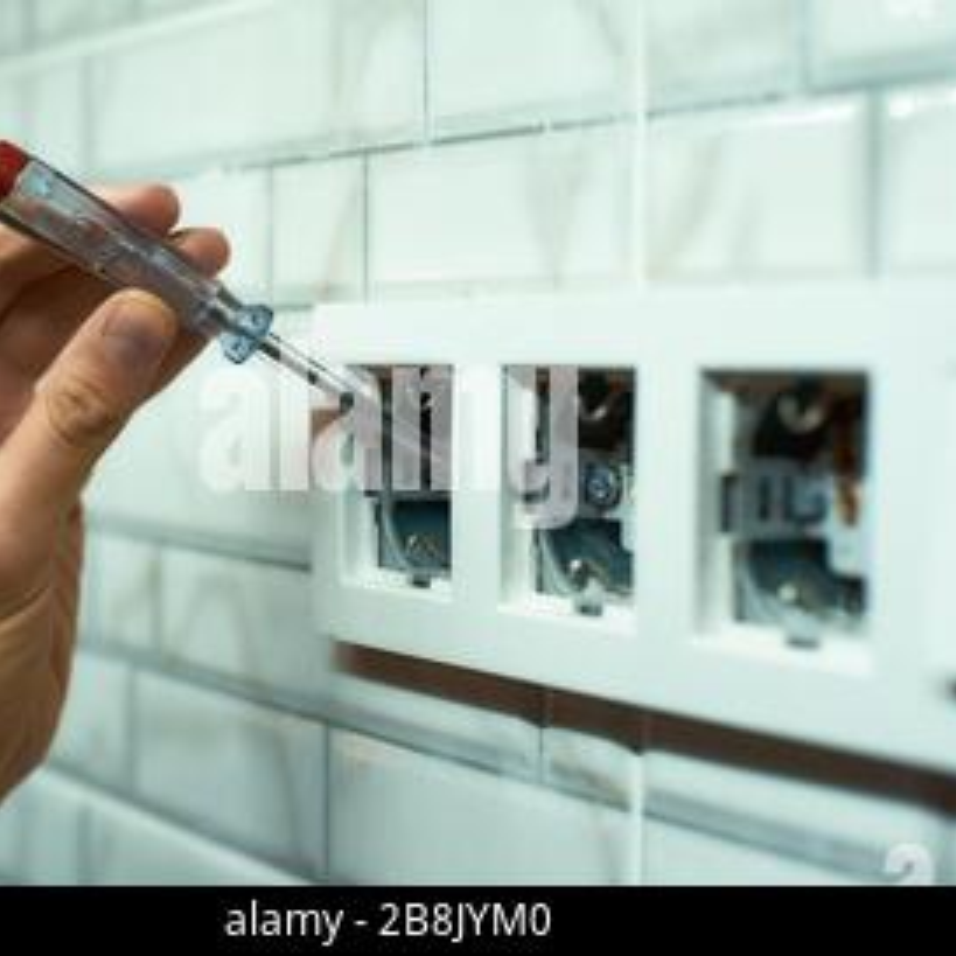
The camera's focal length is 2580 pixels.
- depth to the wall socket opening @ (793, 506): 53.0 centimetres
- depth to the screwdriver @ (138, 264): 62.1 centimetres
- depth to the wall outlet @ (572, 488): 57.7 centimetres
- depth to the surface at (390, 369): 61.2 centimetres
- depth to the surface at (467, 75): 61.7 centimetres
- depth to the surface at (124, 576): 77.8 centimetres
